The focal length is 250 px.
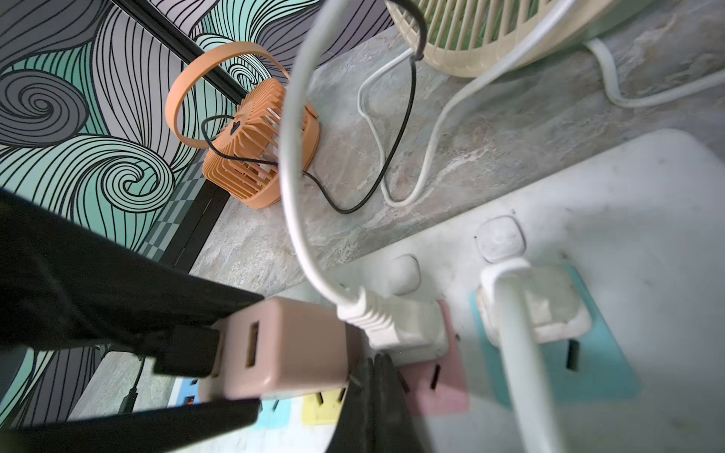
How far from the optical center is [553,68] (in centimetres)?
15.1

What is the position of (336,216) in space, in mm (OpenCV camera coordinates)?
(-28, -6, 223)

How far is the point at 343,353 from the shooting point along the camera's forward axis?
9.6 centimetres

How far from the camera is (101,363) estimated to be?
43.1 centimetres

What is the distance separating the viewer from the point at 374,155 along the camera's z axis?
228 millimetres

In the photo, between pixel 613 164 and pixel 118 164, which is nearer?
pixel 613 164

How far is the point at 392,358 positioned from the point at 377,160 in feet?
0.52

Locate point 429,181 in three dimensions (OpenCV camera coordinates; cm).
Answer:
(4.2, -2.7, 17.4)

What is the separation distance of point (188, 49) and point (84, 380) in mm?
604

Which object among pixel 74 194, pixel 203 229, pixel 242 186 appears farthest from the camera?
pixel 74 194

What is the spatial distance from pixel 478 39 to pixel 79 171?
0.62 meters

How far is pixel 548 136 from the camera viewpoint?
0.449 feet

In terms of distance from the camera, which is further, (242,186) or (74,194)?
(74,194)

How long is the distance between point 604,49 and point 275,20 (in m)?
0.45

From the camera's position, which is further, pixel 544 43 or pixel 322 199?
pixel 322 199

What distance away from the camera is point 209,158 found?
0.967 feet

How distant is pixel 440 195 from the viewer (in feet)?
0.54

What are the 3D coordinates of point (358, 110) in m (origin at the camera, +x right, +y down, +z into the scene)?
(-0.010, -0.112, 0.270)

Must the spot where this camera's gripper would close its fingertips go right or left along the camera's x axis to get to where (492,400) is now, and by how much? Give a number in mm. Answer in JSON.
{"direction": "right", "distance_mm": 40}

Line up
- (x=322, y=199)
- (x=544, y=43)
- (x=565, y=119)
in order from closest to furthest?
(x=544, y=43) → (x=565, y=119) → (x=322, y=199)

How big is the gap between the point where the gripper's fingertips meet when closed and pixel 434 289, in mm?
40

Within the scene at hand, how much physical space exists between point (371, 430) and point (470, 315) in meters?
0.05

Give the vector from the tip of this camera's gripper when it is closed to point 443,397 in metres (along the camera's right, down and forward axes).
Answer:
(0.026, 0.007, -0.004)

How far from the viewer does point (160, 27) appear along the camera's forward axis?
48.1cm

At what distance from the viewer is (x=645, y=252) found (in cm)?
7.6

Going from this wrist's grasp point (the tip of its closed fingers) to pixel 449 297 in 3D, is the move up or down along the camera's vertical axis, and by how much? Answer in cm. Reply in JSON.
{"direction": "up", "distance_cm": 2.2}

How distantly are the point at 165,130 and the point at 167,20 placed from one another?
7.42 inches
